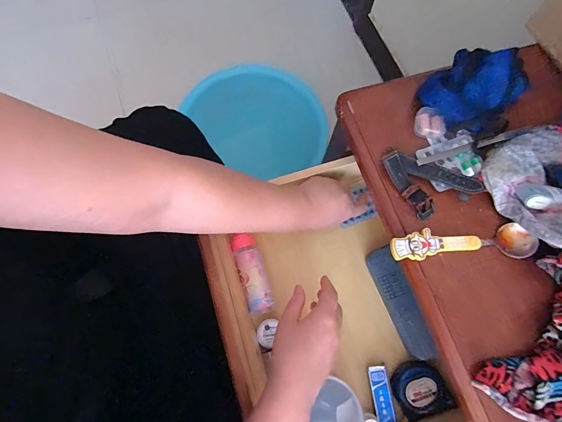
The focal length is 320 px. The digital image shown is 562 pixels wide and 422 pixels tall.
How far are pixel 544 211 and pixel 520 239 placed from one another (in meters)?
0.038

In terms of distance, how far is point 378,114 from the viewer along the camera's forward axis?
0.404m

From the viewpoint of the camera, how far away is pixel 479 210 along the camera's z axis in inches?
14.72

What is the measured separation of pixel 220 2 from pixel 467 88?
4.328 feet

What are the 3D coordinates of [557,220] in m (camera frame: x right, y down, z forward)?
(0.281, 0.009, 0.328)

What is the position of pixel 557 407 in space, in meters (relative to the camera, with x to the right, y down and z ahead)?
(0.260, 0.185, 0.304)

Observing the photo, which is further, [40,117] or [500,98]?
[500,98]

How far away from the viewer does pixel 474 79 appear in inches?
14.13

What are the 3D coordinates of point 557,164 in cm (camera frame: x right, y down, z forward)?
(32.8, -5.5, 38.4)

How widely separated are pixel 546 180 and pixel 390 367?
0.307m

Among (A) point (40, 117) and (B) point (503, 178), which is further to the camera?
(B) point (503, 178)

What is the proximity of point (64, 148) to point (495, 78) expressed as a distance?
0.420 metres

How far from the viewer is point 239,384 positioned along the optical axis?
0.358 metres

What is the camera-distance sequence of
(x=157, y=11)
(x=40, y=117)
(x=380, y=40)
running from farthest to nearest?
1. (x=157, y=11)
2. (x=380, y=40)
3. (x=40, y=117)

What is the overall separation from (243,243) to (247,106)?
0.578 metres

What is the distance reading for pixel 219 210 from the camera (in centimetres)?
31.5

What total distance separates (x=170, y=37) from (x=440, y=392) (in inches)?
56.76

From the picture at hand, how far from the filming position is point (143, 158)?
0.252 metres

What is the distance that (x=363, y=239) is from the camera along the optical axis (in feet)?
1.666

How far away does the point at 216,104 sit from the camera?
0.899 meters

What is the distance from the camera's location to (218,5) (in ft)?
4.471

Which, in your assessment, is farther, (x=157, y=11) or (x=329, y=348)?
(x=157, y=11)

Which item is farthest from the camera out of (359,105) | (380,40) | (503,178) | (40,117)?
(380,40)
